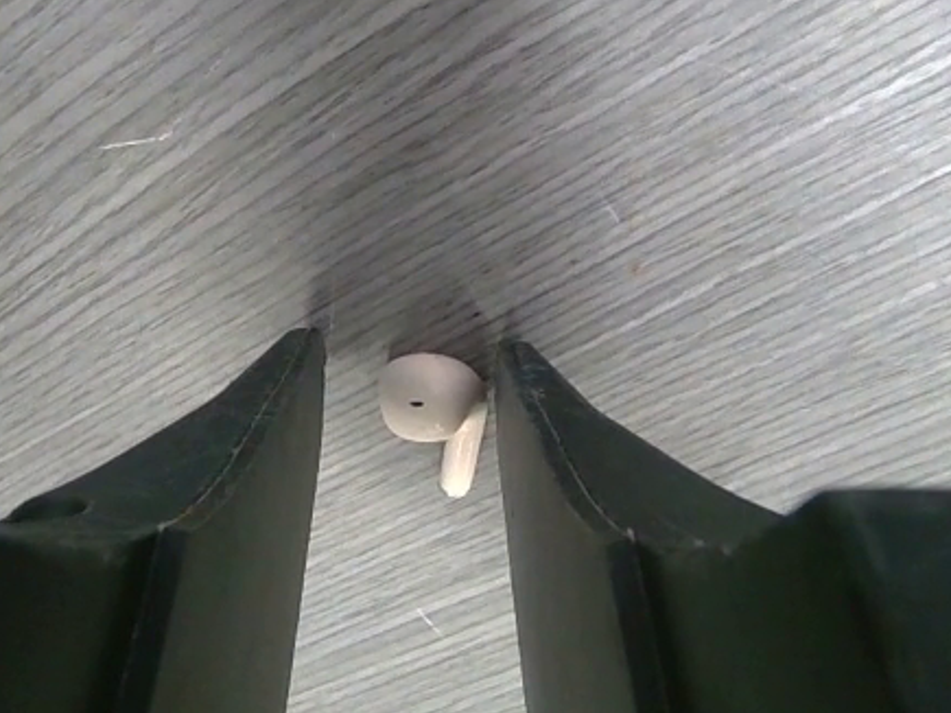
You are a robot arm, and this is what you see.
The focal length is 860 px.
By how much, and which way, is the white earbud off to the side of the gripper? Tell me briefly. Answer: About 0.4 cm right.
